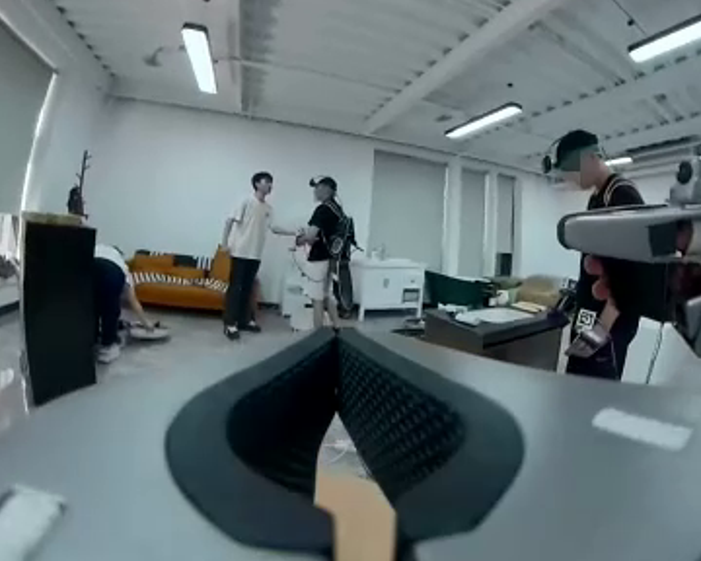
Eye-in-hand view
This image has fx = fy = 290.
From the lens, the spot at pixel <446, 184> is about 485.5 centimetres away.
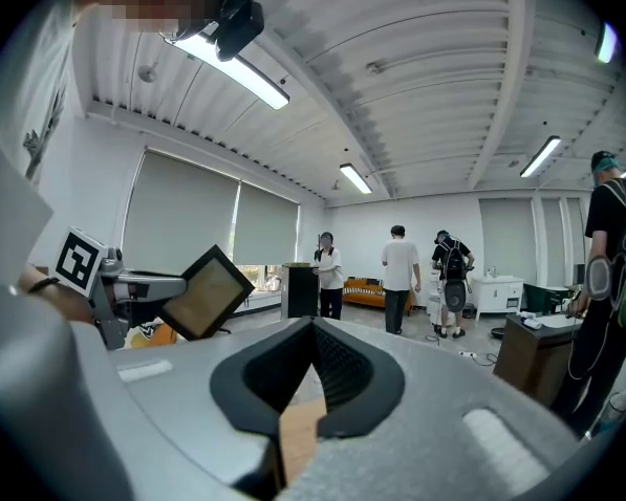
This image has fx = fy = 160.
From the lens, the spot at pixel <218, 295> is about 25.1 centimetres away.
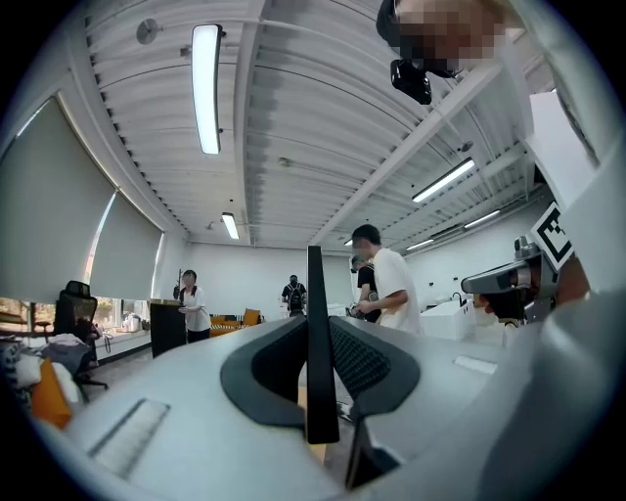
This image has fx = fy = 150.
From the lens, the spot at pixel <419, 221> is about 363.9 centimetres away.
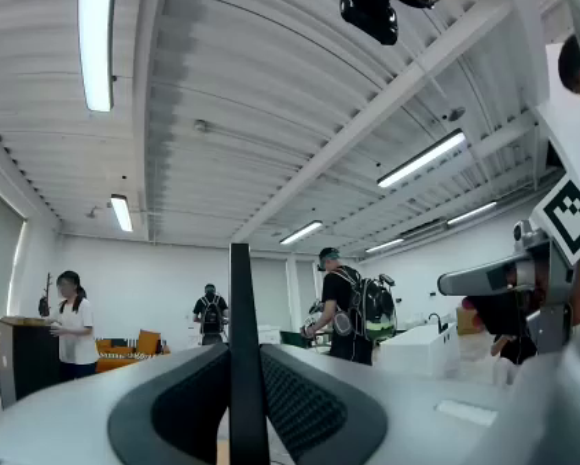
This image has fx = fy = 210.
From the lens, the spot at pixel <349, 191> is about 332.8 centimetres away.
